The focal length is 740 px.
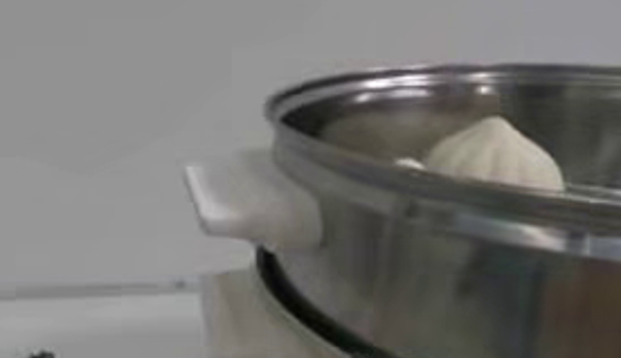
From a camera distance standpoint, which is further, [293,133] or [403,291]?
[293,133]

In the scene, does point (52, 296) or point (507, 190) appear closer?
point (507, 190)

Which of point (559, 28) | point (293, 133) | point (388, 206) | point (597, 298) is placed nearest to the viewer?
point (597, 298)

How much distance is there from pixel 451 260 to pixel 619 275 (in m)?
0.045

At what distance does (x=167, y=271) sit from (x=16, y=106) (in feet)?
0.647

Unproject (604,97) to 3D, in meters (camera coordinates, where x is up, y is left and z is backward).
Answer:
(0.046, -0.163, -0.460)

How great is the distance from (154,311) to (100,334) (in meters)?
0.058

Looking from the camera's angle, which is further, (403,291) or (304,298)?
(304,298)

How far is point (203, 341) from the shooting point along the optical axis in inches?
22.65

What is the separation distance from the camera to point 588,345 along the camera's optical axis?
0.741ft

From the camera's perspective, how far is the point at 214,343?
313 millimetres

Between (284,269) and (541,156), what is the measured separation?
6.99 inches

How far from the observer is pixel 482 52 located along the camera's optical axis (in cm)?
67.0

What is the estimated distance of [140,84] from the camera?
1.986 feet

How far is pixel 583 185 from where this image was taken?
0.462m

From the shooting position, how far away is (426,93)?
45.1 cm

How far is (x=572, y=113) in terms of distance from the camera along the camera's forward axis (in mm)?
462

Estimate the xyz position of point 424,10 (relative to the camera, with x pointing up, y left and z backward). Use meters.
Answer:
(0.140, -0.090, -0.647)

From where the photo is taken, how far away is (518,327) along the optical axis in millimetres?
232

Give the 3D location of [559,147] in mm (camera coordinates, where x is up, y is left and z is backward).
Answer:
(18, -140, -464)

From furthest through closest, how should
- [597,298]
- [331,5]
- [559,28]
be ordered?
[559,28], [331,5], [597,298]

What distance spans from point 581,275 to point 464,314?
36 millimetres

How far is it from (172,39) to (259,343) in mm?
361
